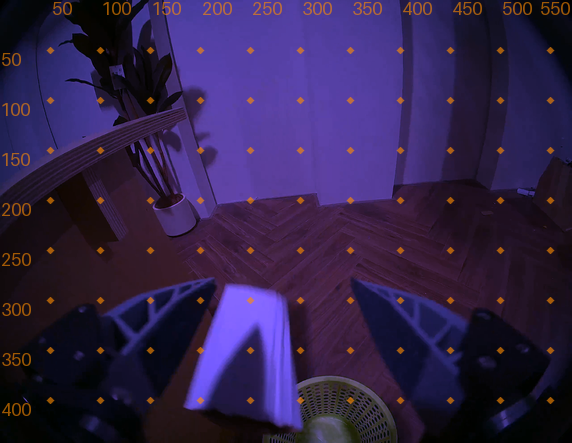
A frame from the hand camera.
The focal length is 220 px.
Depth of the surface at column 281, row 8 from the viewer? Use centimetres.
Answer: 101.1 cm
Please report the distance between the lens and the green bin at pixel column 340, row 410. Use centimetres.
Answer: 46.1 cm
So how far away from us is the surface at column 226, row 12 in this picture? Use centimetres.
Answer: 102.7 cm
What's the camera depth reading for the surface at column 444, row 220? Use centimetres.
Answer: 114.8 cm
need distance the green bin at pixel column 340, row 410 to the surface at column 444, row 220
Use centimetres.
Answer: 113.8 cm
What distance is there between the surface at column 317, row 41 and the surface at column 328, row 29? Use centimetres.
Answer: 8.1 cm
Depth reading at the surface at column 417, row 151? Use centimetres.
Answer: 143.0 cm
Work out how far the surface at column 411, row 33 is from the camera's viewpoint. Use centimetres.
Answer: 103.8 cm
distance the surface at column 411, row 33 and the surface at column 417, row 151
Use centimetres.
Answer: 75.8 cm
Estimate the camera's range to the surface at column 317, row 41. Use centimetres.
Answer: 97.5 cm
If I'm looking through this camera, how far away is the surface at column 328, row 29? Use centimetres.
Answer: 94.0 cm
